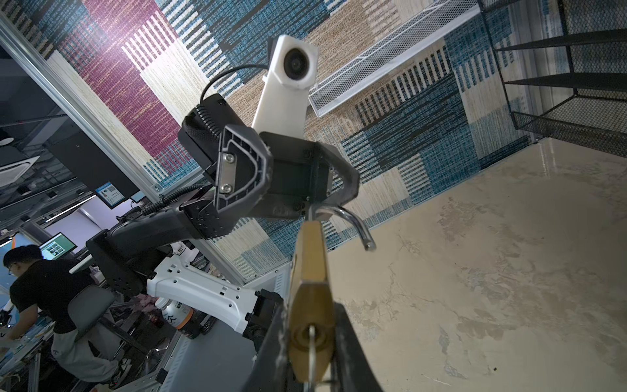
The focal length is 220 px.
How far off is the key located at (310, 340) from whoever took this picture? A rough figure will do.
approximately 67 millimetres
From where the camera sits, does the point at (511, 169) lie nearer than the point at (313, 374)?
nope
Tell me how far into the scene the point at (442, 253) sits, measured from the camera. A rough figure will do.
approximately 469 millimetres
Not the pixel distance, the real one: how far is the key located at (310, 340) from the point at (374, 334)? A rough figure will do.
approximately 429 millimetres
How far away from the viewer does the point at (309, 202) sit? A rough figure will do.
approximately 202 millimetres
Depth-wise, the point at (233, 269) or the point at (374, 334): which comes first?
the point at (374, 334)
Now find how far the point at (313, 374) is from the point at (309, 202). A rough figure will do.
approximately 145 millimetres
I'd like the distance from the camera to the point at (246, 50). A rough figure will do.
approximately 533 millimetres
